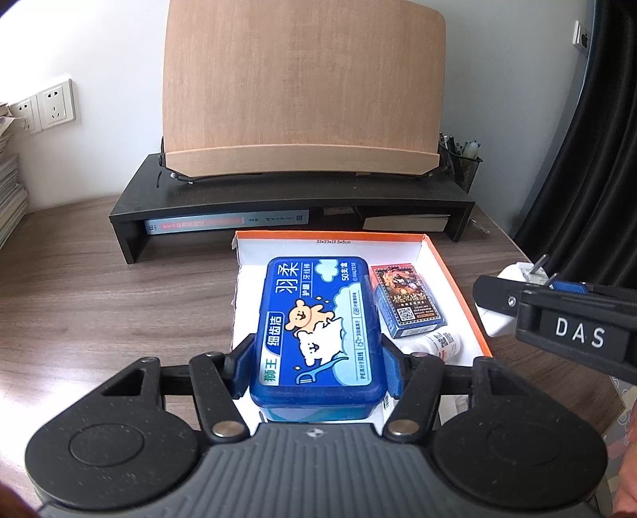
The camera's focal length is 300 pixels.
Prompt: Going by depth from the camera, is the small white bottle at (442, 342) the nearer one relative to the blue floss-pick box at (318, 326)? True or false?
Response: false

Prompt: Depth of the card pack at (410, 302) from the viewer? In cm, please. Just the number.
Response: 30.2

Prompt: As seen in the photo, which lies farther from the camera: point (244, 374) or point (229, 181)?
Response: point (229, 181)

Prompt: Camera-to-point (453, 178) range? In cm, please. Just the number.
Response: 52.7

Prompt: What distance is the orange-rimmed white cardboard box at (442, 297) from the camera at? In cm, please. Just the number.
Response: 30.7

